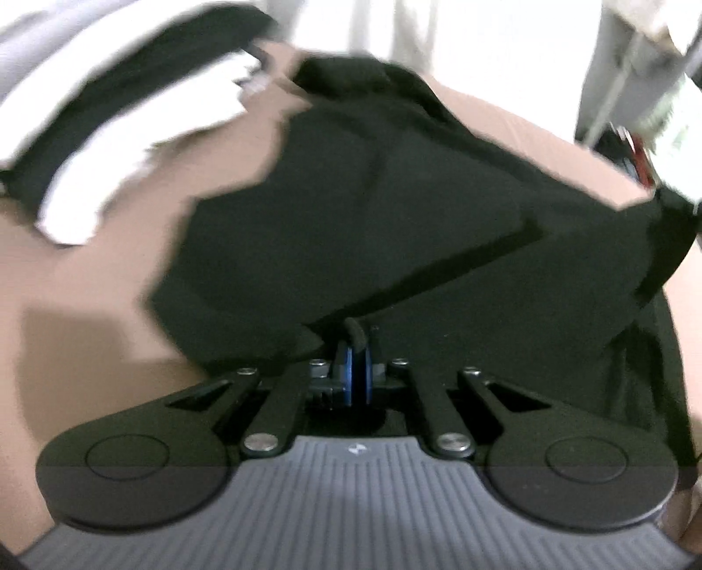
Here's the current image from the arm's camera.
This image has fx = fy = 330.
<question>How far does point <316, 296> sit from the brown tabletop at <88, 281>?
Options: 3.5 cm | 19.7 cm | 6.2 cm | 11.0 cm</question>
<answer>19.7 cm</answer>
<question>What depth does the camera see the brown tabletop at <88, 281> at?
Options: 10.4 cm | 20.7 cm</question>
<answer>20.7 cm</answer>
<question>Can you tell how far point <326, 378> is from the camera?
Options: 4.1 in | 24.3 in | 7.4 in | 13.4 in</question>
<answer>4.1 in</answer>
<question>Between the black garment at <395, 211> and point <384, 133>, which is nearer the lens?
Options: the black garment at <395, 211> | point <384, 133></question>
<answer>the black garment at <395, 211></answer>
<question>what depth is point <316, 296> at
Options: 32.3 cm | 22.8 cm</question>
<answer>22.8 cm</answer>
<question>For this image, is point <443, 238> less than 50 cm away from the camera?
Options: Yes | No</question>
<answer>Yes</answer>
